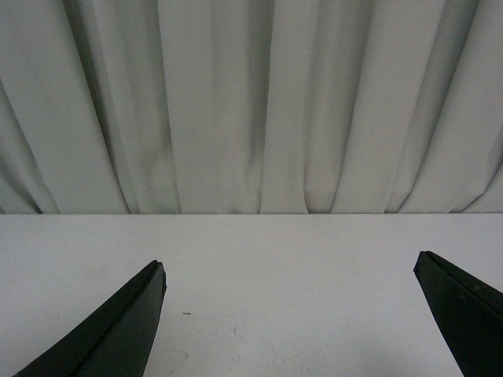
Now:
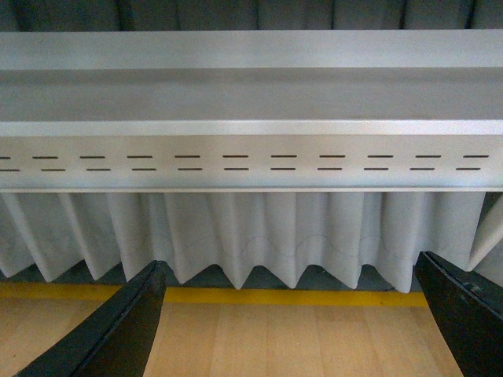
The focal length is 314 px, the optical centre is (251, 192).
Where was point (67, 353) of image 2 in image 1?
on the gripper
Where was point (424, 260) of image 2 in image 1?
on the gripper
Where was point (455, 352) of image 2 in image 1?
on the gripper
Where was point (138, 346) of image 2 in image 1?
on the gripper
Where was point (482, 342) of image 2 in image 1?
on the gripper
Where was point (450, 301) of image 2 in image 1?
on the gripper
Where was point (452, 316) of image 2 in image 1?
on the gripper
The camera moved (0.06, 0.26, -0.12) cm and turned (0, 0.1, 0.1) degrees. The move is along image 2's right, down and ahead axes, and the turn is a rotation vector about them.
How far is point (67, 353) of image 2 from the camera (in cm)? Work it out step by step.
Same point in image 1: it moves with the camera, so can't triangulate
Depth by eye ≈ 6.4 cm
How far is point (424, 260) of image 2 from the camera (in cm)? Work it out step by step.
Same point in image 1: it moves with the camera, so can't triangulate
Depth by eye ≈ 9.6 cm
